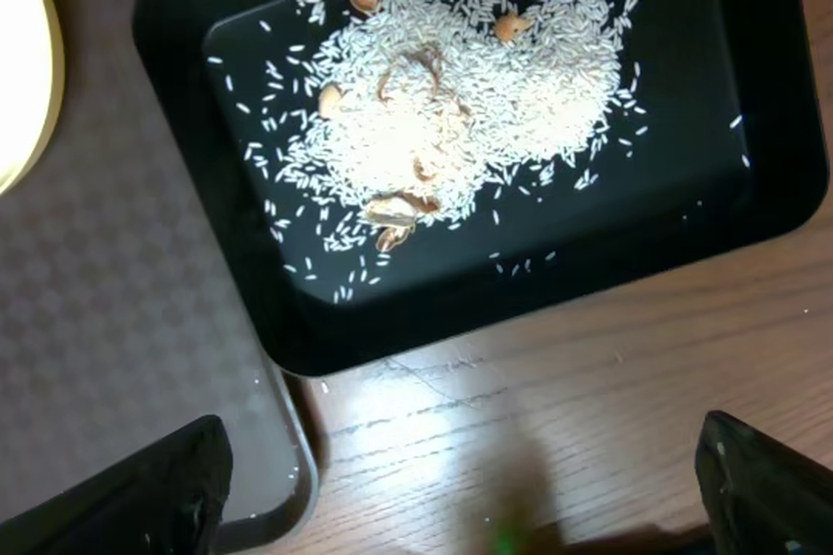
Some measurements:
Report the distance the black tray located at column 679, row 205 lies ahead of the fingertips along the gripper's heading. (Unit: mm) 182
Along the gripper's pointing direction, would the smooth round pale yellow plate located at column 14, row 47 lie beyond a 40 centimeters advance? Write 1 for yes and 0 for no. 0
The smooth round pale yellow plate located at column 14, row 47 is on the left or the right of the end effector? left
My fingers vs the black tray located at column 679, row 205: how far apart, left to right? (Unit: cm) 11.7 right
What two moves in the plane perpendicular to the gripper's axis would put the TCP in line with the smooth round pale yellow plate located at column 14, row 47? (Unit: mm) 214 left, 72 up
